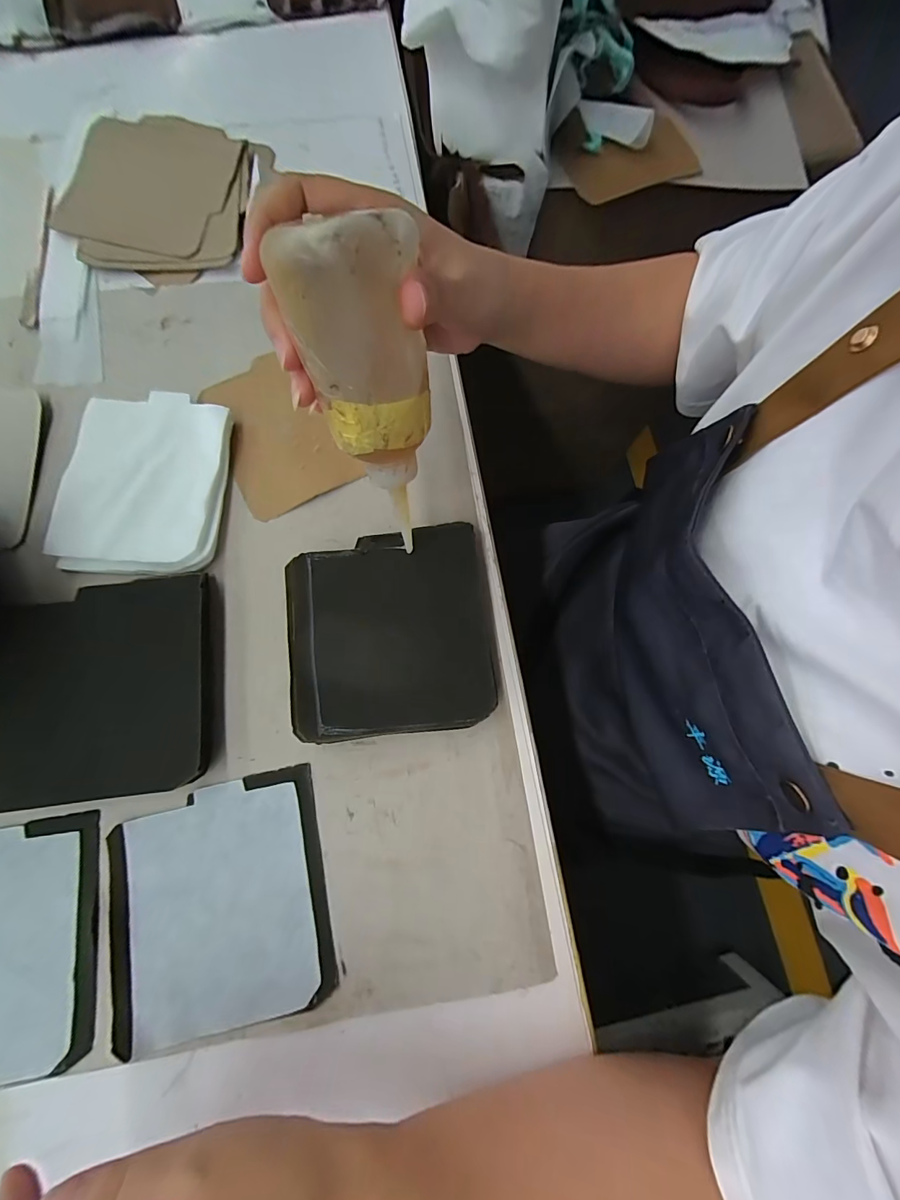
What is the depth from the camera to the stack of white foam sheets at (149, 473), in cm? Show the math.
Opposite edges: (59, 483), (228, 483)
Real size across the view ≈ 12.4 cm
Apparent size = 228 - 59 = 169 px
Focal length ≈ 430 px
Distance from the camera = focal length × real size / apparent size = 430 × 12.4 / 169 = 31.6 cm
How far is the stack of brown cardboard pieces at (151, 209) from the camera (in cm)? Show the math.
Opposite edges: (52, 207), (246, 207)
Real size across the view ≈ 16.6 cm
Apparent size = 246 - 52 = 194 px
Distance from the camera = focal length × real size / apparent size = 430 × 16.6 / 194 = 36.8 cm
